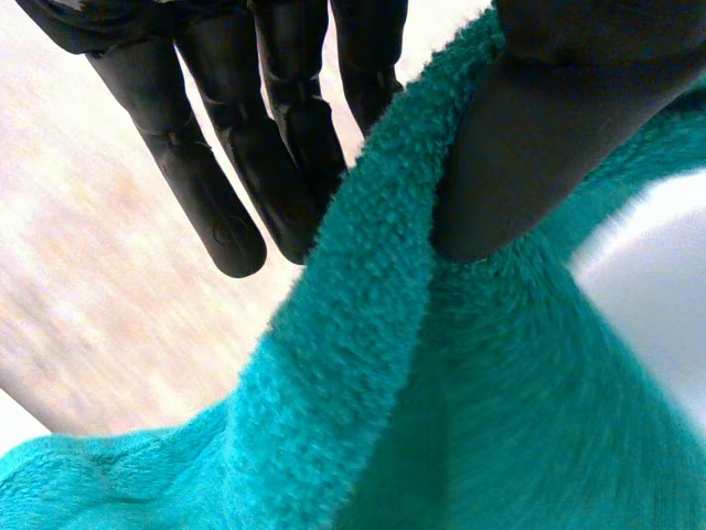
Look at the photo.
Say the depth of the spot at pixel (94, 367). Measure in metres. 0.639 m
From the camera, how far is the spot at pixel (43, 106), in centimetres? 60.3 cm
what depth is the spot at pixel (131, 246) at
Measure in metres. 0.637 m
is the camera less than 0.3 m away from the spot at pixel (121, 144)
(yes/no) no
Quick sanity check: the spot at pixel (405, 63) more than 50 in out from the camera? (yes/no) no
